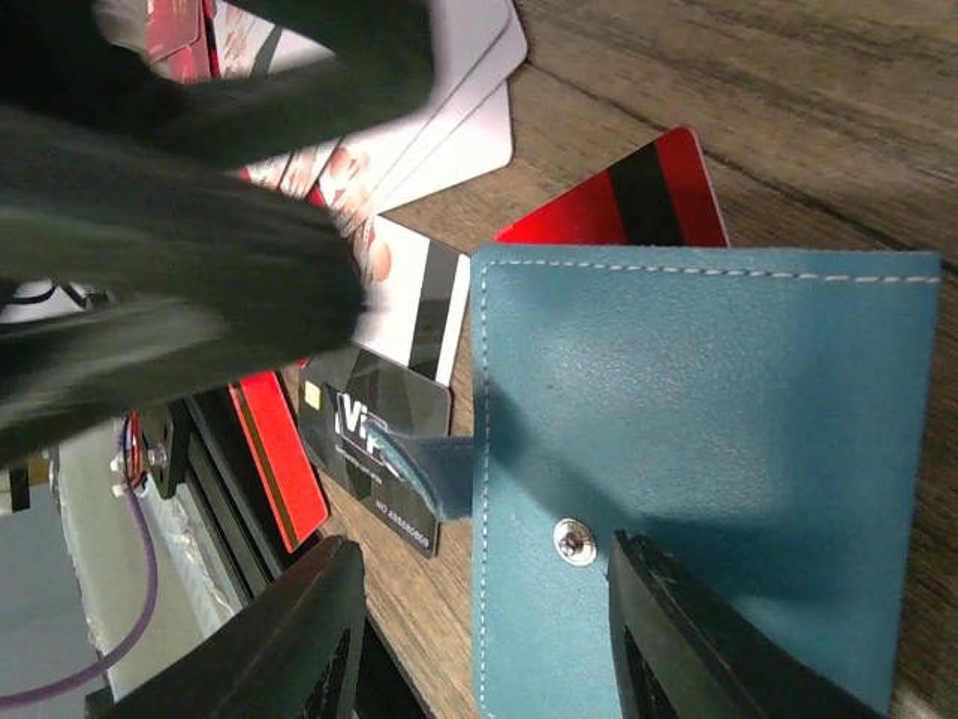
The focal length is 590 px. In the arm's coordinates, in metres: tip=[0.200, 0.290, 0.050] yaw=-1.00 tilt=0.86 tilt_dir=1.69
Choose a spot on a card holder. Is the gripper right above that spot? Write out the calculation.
Card holder: at (713, 403)
Spot straight below the gripper: (536, 548)
Error right in the image ~ 0.030 m
Error up in the image ~ 0.030 m
Image right, in the arm's axes = (cos(yaw), sin(yaw)) = (cos(-1.00), sin(-1.00)) = (0.540, -0.841)
Image up, in the arm's axes = (-sin(yaw), cos(yaw)) = (0.841, 0.540)
Move = error right * image right + error up * image up = 0.030 * (0.540, -0.841) + 0.030 * (0.841, 0.540) = (0.041, -0.009) m
New position = tip + move = (0.200, 0.290) + (0.041, -0.009) = (0.241, 0.281) m
Length of the move = sqrt(0.041**2 + (-0.009)**2) = 0.042 m
Lined up (within 0.02 m)? 0.042 >= 0.02, so no
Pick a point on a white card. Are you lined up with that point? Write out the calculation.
White card: at (476, 149)
Spot straight below the gripper: (536, 548)
Error right in the image ~ -0.038 m
Error up in the image ~ 0.079 m
Image right, in the arm's axes = (cos(yaw), sin(yaw)) = (cos(-1.00), sin(-1.00)) = (0.540, -0.841)
Image up, in the arm's axes = (-sin(yaw), cos(yaw)) = (0.841, 0.540)
Move = error right * image right + error up * image up = -0.038 * (0.540, -0.841) + 0.079 * (0.841, 0.540) = (0.046, 0.075) m
New position = tip + move = (0.200, 0.290) + (0.046, 0.075) = (0.246, 0.365) m
Length of the move = sqrt(0.046**2 + 0.075**2) = 0.088 m
Lined up (within 0.02 m)? 0.088 >= 0.02, so no
